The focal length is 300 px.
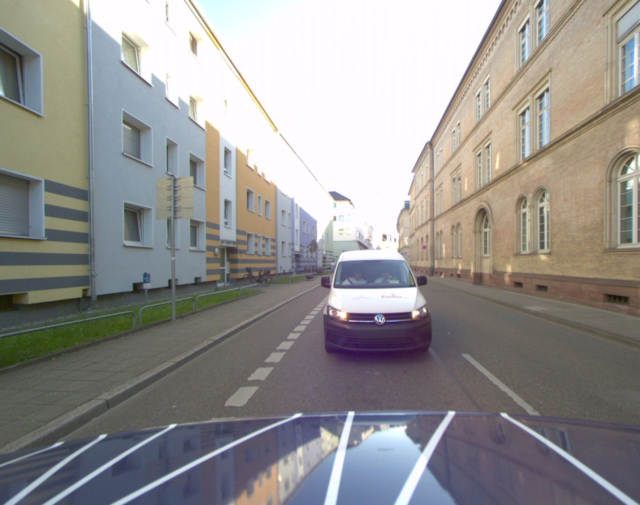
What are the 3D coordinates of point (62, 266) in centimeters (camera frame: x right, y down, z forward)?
(-612, 35, 787)

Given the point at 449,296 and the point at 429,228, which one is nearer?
the point at 449,296

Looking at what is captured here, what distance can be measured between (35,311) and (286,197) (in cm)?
2108

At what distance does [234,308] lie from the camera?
10386 mm

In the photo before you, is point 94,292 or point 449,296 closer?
point 94,292

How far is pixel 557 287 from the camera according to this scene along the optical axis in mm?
9927

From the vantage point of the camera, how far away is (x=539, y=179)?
37.0ft

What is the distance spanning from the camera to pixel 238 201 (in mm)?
17749

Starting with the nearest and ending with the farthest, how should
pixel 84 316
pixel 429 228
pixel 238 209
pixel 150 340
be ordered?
pixel 150 340
pixel 84 316
pixel 238 209
pixel 429 228

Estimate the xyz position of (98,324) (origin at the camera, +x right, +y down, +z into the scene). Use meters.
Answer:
(-4.80, 1.59, 7.03)

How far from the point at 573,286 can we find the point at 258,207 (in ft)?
58.2

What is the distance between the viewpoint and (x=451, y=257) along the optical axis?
78.3ft

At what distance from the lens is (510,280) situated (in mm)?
13415

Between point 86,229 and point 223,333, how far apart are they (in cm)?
470

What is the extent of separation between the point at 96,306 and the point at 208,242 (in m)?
5.98

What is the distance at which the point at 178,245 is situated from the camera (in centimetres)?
1229

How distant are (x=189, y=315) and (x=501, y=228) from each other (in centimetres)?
1473

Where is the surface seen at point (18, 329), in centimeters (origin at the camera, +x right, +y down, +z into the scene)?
(-635, 165, 701)

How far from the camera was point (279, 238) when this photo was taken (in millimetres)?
25446

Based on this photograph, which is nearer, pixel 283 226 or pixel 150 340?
pixel 150 340

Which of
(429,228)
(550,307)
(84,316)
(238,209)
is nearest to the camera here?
(84,316)

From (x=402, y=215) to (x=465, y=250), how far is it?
168 feet

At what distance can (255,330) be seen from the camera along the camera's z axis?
7658 mm
